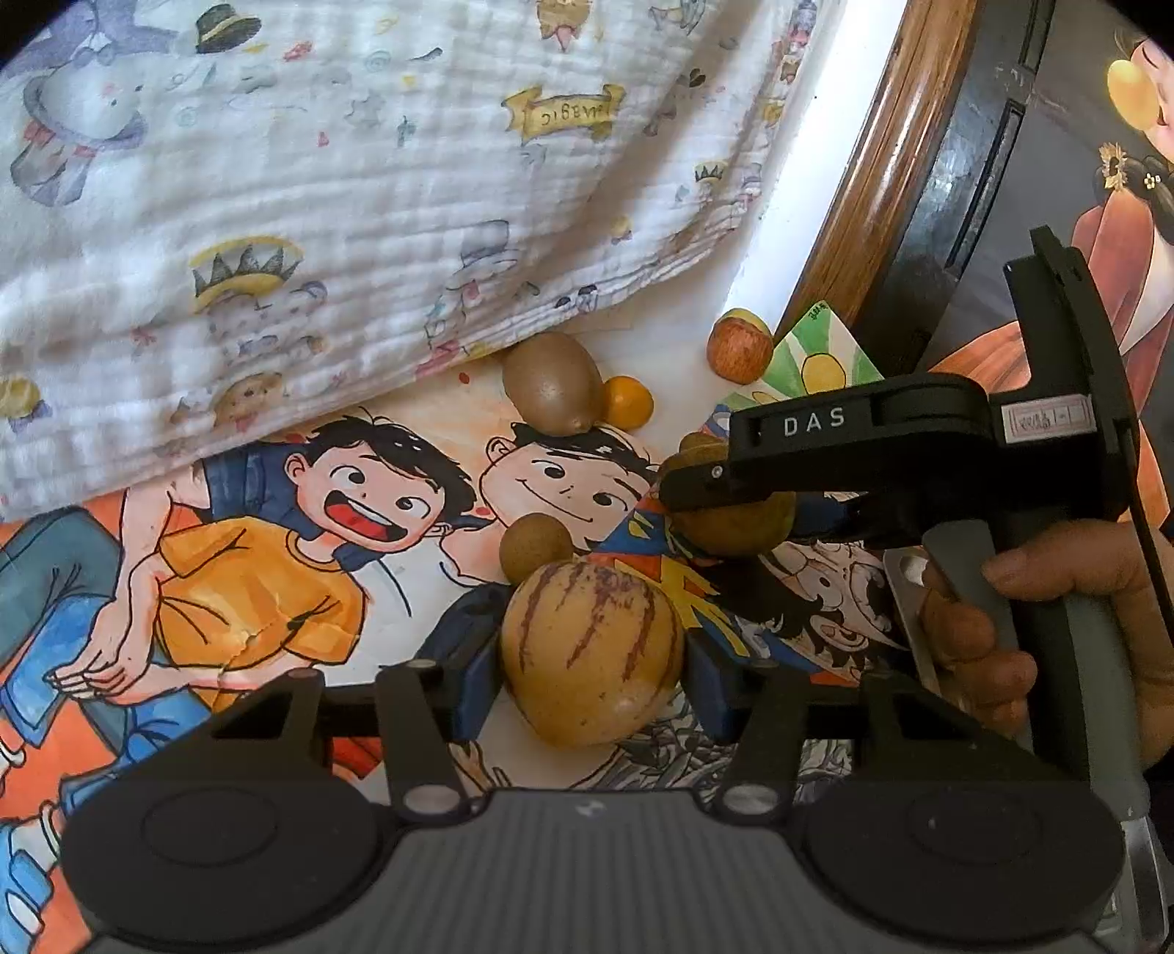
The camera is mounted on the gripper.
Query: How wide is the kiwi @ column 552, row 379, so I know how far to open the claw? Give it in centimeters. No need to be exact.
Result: 5 centimeters.
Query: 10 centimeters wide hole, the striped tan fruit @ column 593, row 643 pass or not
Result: Yes.
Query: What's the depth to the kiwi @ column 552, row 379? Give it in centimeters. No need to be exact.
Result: 27 centimeters.
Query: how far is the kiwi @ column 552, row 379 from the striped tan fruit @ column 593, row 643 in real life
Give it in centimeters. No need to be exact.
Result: 18 centimeters.
